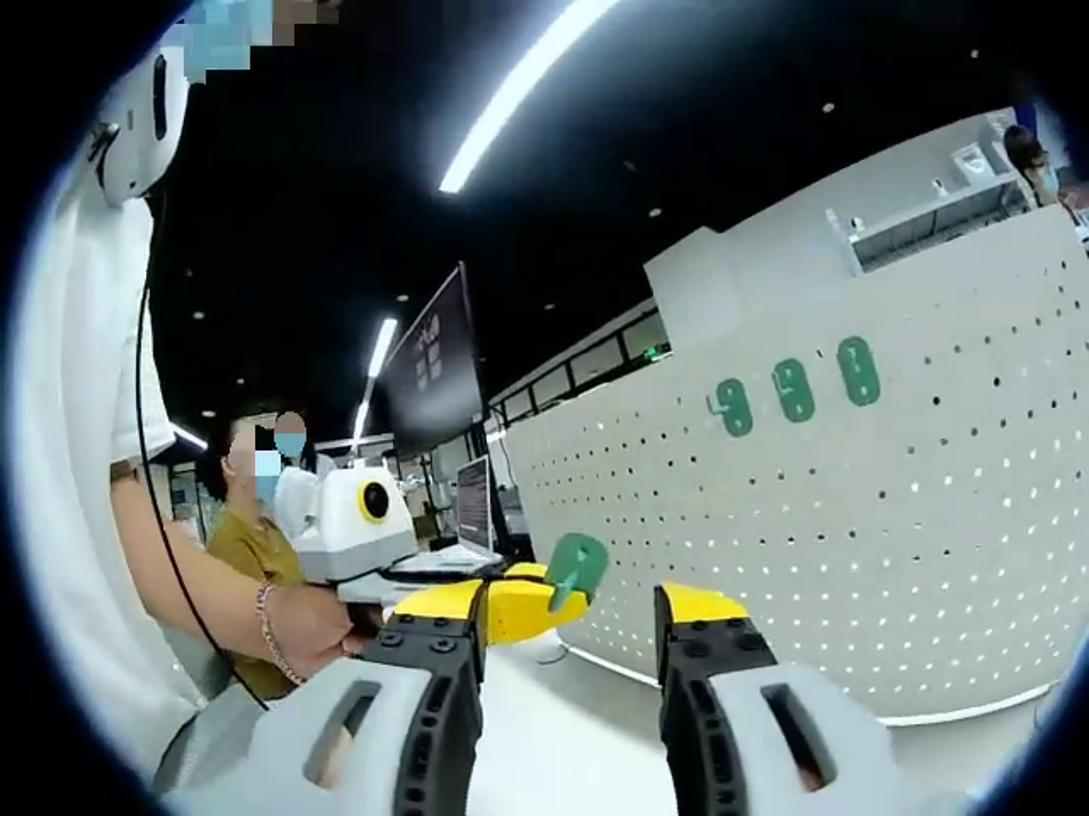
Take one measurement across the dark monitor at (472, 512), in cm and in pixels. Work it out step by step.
Physical size ~ 22.5 cm
Endpoints: (471, 461), (474, 543)
Size in pixels = sqrt((474 - 471)**2 + (543 - 461)**2) = 82 px
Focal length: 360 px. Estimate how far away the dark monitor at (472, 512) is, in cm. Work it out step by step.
Distance = focal length * physical size / size in pixels = 360 * 22.5 / 82 = 98.8 cm
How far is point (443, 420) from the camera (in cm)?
81.6
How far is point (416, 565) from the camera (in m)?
0.20
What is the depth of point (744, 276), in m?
2.47
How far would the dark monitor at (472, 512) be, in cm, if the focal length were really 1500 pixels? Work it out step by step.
Distance = focal length * physical size / size in pixels = 1500 * 22.5 / 82 = 411.6 cm
